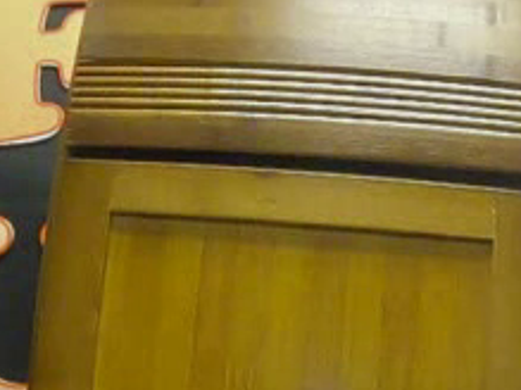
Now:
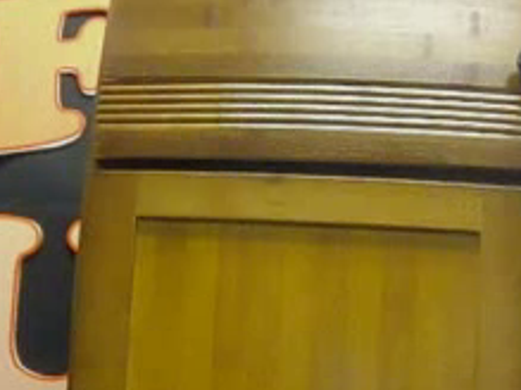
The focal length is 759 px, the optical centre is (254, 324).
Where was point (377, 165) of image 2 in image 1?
[380, 160]
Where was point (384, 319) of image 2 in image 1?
[383, 331]
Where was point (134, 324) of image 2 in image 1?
[103, 328]
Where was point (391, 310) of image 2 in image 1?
[391, 321]
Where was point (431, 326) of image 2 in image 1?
[436, 340]
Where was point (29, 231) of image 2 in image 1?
[1, 230]
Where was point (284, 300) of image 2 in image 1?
[272, 307]
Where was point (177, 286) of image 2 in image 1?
[153, 288]
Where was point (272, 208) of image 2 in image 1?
[263, 203]
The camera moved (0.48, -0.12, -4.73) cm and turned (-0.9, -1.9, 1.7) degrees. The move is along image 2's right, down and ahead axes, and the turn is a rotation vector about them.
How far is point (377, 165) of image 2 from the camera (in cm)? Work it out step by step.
Same point in image 1: (380, 160)
Lens distortion: too large to triangulate
Depth by eye ≈ 45.3 cm
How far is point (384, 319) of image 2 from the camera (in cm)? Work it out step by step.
Same point in image 1: (383, 331)
Lens distortion: small
With the camera's turn undone = (383, 331) rotated by (0.9, 1.9, -1.7) degrees = (409, 315)
Parallax in x = 409 − 384 = 25 px
Pixels from centre = 409 − 254 = 155 px
Depth = (focal length × move right − pixels from centre × move ahead) ÷ parallax = (759 × 0.48 − 155 × (-4.73)) ÷ 25 = (364.32 − (-733.15)) ÷ 25 = 1097.47 ÷ 25 = 43.9 cm
